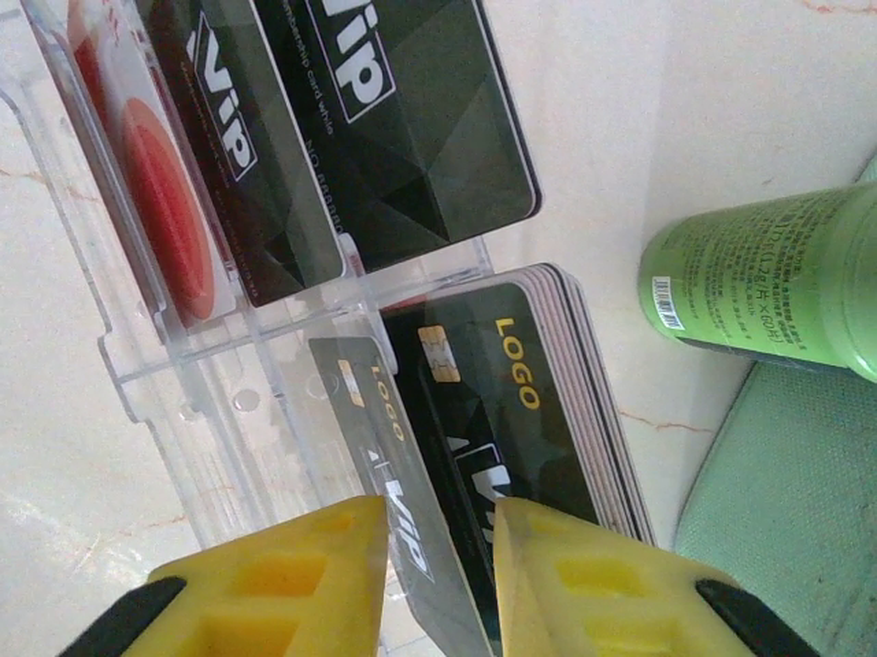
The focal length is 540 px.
Q: Suppose you trimmed away the left half of the picture. Would most of the pouch located at (x=795, y=522) remain?
A: Yes.
Q: Trimming one side off the image so that the part of the green cylindrical container located at (x=768, y=281) is cut out, which side goes, the left or right?
A: Right.
Q: If the pouch located at (x=795, y=522) were pushed farther away from the gripper in the camera view, which side of the gripper would it end up on, left or right?
A: Right.
